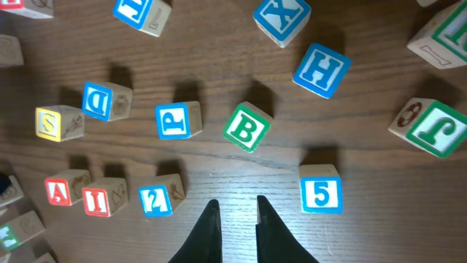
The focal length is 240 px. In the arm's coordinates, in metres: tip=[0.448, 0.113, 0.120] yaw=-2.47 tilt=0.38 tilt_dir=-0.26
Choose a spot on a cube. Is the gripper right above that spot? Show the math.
Cube: at (428, 123)
Where the gripper would land: (264, 151)
Offset right in the image ≈ 0.112 m
Offset up in the image ≈ 0.032 m
Image right, in the arm's axes = (cos(yaw), sin(yaw)) = (cos(-2.47), sin(-2.47)) = (-0.783, -0.622)
Image up, in the arm's axes = (-sin(yaw), cos(yaw)) = (0.622, -0.783)
Move = offset right × image right + offset up × image up = 0.112 × (-0.783, -0.622) + 0.032 × (0.622, -0.783) = (-0.068, -0.095) m
New position = tip + move = (0.448, 0.113) + (-0.068, -0.095) = (0.380, 0.018) m
Length of the move = √((-0.068)² + (-0.095)²) = 0.117 m
Lined up (within 0.02 m)? 0.117 ≥ 0.02, so no
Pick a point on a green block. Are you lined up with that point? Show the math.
Green block: at (249, 124)
Where the gripper would land: (264, 151)
Offset right in the image ≈ -0.009 m
Offset up in the image ≈ 0.027 m
Image right, in the arm's axes = (cos(yaw), sin(yaw)) = (cos(-2.47), sin(-2.47)) = (-0.783, -0.622)
Image up, in the arm's axes = (-sin(yaw), cos(yaw)) = (0.622, -0.783)
Move = offset right × image right + offset up × image up = -0.009 × (-0.783, -0.622) + 0.027 × (0.622, -0.783) = (0.024, -0.016) m
New position = tip + move = (0.448, 0.113) + (0.024, -0.016) = (0.472, 0.097) m
Length of the move = √(0.024² + (-0.016)²) = 0.029 m
Lined up (within 0.02 m)? 0.029 ≥ 0.02, so no
